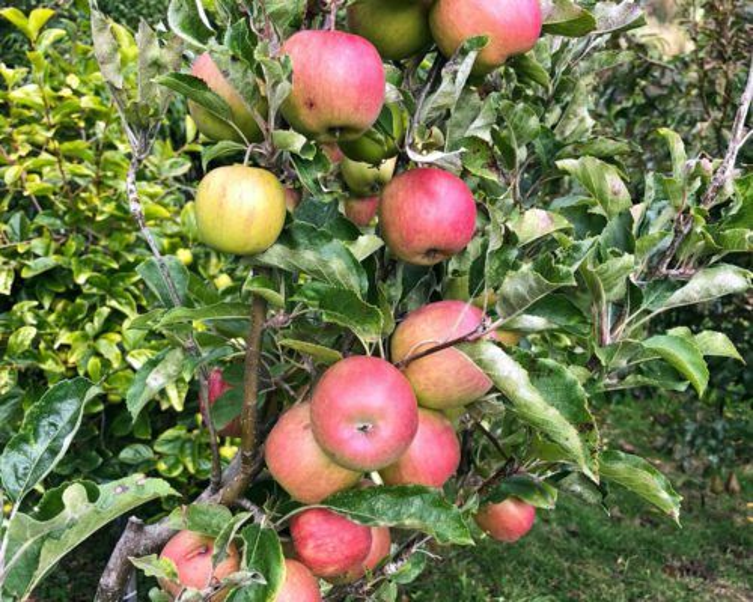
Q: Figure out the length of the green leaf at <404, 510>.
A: 0.098 m
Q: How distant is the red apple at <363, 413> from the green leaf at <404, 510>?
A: 0.096 m
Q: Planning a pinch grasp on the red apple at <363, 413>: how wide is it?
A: 0.069 m
